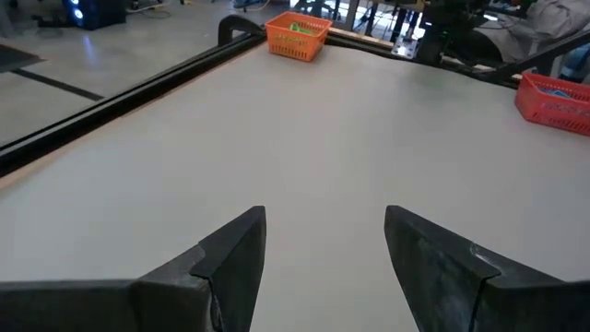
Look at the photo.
Prompt: Pixel (114, 217) is less than 20 cm from camera, true?
Response: nope

Prompt: Pixel (529, 195) is less than 60 cm from camera, true?
Response: yep

Prompt: Pixel (224, 53) is less than 120 cm from camera, true?
Response: yep

Prompt: Pixel (417, 307) is less than 19 cm from camera, true?
Response: yep

